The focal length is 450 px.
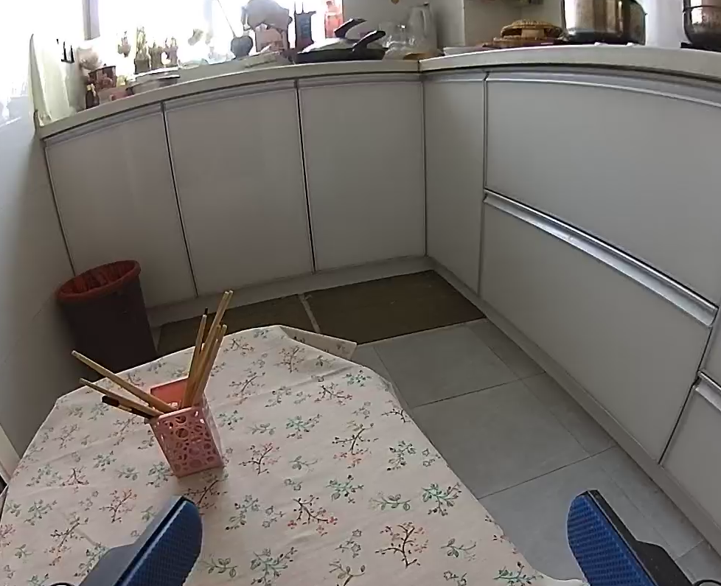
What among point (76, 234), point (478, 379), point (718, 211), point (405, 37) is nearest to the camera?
point (718, 211)

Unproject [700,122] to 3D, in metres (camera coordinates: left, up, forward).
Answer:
(-0.475, 0.274, 0.488)

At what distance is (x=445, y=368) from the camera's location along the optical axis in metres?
1.143

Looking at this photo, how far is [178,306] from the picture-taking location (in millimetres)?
1466

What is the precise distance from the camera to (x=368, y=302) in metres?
1.512

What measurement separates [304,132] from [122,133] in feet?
1.849

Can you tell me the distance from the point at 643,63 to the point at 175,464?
88.9 centimetres

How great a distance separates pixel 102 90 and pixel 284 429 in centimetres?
166.4

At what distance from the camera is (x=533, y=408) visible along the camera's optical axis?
0.973 meters

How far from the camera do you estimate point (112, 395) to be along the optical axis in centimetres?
43.0

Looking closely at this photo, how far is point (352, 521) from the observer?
44.4 cm

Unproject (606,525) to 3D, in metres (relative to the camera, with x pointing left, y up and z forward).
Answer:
(-0.058, -0.053, 0.086)

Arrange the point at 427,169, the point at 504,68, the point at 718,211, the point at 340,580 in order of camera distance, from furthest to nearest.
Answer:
1. the point at 427,169
2. the point at 504,68
3. the point at 718,211
4. the point at 340,580

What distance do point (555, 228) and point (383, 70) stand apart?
77.9 cm

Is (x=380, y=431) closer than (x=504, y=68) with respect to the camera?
Yes

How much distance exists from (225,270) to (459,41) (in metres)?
1.258

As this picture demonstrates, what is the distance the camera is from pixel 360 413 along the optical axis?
2.003 feet

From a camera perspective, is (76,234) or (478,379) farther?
(76,234)

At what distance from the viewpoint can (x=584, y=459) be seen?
81.1 cm

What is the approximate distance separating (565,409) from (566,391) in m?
0.069

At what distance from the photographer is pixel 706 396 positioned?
55.0 cm

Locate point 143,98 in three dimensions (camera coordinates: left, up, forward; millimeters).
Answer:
(633, 598, 1148)

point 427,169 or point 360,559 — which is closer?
point 360,559
